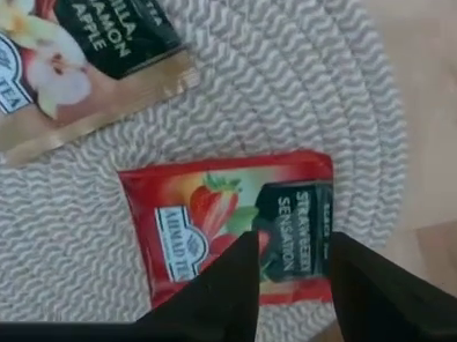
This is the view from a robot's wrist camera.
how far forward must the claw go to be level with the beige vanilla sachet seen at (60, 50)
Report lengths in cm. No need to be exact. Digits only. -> 3
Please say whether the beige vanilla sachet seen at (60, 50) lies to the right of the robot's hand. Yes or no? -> no
